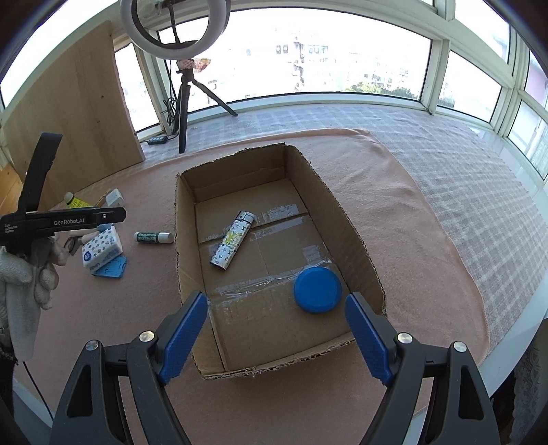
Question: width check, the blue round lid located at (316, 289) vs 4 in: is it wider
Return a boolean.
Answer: false

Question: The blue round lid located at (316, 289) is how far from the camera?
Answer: ~0.20 m

